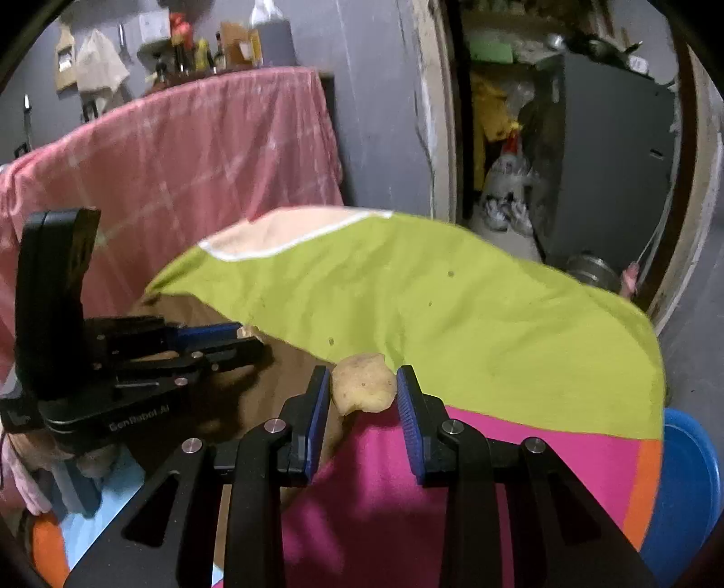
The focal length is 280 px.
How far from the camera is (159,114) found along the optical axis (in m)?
0.216

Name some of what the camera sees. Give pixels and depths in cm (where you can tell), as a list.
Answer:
- blue bin (688, 480)
- pink fabric (385, 489): 10.8 cm
- pale yellow scrap (364, 385): 11.5 cm

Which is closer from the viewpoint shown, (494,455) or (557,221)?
(494,455)

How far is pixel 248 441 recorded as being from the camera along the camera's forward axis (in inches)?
2.65

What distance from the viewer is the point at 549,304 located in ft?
0.542

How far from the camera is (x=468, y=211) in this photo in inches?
50.84

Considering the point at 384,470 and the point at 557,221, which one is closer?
the point at 384,470

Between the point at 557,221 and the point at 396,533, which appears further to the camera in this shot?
the point at 557,221

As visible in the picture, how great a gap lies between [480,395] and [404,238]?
0.578ft

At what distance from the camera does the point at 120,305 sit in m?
0.258

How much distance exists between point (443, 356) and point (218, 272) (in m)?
0.238

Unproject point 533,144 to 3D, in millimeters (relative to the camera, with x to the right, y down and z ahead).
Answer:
(849, -766, 995)

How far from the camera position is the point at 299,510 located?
104mm

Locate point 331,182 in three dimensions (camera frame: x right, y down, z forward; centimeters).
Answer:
(-5.9, -25.7, 55.9)

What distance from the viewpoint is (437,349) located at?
0.166 metres

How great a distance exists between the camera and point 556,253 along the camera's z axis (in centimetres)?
84.9

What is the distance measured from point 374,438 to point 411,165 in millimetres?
602

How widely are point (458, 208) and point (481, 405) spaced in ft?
2.155
